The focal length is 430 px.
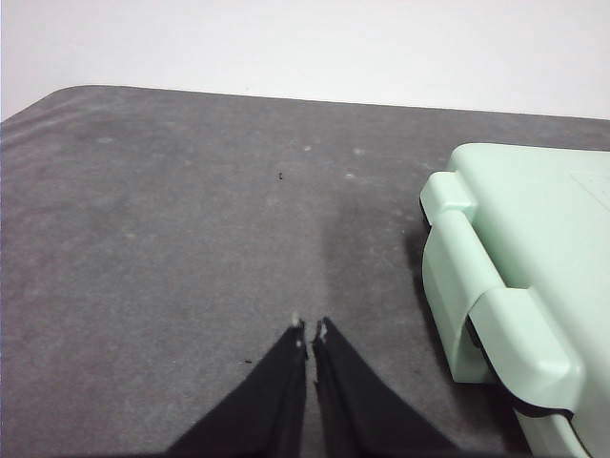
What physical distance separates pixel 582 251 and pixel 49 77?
734mm

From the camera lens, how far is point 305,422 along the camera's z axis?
22.6 cm

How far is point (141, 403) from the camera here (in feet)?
0.746

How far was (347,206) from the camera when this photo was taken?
1.353 ft

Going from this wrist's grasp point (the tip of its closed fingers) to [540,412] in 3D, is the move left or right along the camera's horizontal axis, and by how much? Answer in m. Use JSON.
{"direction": "right", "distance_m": 0.090}

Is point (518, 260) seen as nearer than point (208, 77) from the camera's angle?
Yes

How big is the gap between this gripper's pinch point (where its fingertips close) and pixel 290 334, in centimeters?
1.9

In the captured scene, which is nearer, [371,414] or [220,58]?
[371,414]

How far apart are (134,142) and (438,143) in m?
0.375

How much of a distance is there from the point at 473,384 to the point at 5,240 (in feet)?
1.135

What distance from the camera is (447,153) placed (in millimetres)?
541

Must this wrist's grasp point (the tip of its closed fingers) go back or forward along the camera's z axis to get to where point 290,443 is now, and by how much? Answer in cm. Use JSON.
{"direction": "back", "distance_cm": 3.3}

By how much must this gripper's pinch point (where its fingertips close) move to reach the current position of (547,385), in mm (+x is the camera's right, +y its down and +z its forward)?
(90, 31, 45)

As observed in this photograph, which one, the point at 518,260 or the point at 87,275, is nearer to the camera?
the point at 518,260

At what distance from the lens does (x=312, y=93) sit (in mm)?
683

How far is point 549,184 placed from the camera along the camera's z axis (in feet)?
0.920

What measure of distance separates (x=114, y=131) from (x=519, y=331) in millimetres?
494

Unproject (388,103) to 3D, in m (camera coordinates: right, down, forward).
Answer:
(0.121, -0.201, 0.693)

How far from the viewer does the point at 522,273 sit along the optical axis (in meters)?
0.214

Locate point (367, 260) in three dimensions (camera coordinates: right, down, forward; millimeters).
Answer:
(44, 25, 343)

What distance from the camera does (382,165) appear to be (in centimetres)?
49.7

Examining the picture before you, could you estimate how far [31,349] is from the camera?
9.83 inches

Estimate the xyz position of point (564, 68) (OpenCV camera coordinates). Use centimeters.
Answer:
(38.8, -24.8, 66.9)

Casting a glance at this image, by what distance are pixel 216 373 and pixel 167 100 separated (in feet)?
1.623

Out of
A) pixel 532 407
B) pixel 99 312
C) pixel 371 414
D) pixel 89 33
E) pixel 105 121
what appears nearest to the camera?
pixel 371 414

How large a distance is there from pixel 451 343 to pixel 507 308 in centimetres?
5.7

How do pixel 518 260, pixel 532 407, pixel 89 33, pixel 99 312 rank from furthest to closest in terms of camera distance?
1. pixel 89 33
2. pixel 99 312
3. pixel 518 260
4. pixel 532 407
